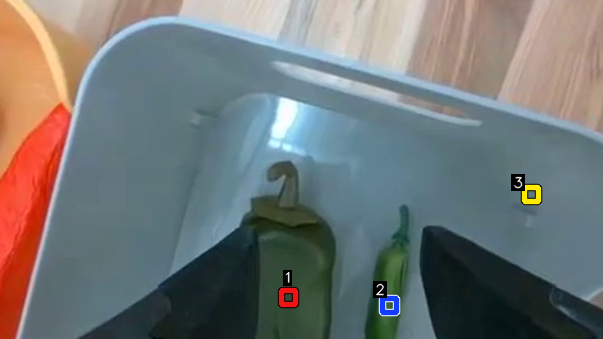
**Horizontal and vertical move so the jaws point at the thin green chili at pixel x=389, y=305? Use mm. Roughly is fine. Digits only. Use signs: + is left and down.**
(-25, 56)

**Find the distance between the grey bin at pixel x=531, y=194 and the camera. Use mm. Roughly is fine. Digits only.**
158

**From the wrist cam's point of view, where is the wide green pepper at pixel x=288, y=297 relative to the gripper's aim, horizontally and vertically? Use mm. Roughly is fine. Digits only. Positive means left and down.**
(13, 44)

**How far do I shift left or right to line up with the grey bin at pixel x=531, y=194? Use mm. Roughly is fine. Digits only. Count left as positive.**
-67

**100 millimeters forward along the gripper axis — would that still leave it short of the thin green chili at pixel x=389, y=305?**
no

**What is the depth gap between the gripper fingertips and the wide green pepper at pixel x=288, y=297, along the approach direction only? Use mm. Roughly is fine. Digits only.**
45

